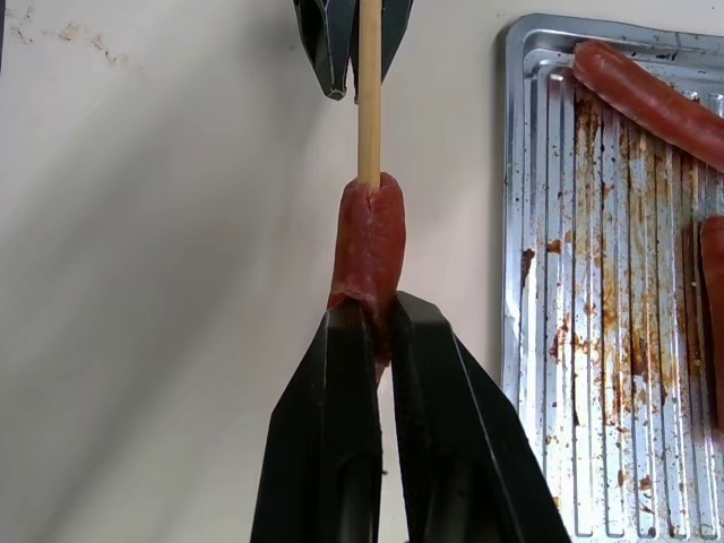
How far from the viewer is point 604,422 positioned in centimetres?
17.7

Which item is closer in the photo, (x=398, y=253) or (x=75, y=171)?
(x=398, y=253)

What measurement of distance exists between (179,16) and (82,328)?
4.78 inches

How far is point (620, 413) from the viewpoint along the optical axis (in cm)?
17.9

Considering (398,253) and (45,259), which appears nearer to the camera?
(398,253)

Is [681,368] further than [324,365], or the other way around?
[681,368]

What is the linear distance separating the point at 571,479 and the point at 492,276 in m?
0.085

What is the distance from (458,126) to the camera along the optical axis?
18.0 centimetres

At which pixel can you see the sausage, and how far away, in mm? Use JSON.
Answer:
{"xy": [369, 255], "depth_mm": 90}

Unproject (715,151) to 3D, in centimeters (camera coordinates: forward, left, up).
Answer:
(18.0, -14.6, 4.8)

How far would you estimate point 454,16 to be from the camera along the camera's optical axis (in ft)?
0.603

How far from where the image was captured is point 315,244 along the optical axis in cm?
16.8

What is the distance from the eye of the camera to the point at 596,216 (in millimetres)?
184

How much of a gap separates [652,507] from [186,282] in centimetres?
20.2

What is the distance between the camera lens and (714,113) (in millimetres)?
178

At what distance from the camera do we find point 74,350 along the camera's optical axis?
0.153 m

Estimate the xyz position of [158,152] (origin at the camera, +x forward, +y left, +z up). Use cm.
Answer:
(16.3, 7.2, 4.3)

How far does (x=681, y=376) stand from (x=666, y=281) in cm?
4.0
